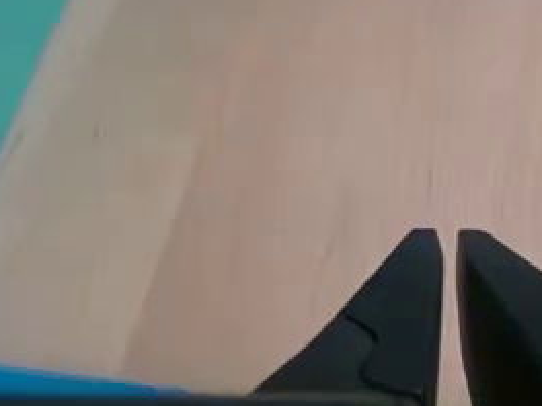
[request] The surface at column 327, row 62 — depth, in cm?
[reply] approximately 21.4 cm
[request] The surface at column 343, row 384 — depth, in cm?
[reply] approximately 6.1 cm
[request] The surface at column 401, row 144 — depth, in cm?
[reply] approximately 19.8 cm
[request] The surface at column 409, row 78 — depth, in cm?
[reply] approximately 20.6 cm
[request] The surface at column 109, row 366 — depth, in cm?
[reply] approximately 19.1 cm
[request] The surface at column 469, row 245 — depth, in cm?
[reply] approximately 9.8 cm
